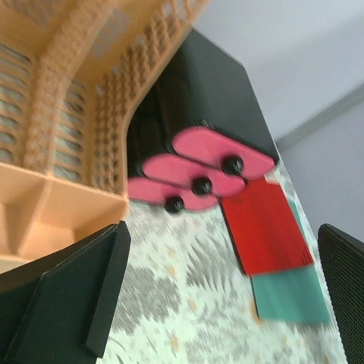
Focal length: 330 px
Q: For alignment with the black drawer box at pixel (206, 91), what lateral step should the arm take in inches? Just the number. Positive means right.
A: -0.9
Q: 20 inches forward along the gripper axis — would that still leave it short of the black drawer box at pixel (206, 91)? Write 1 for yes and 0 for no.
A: 0
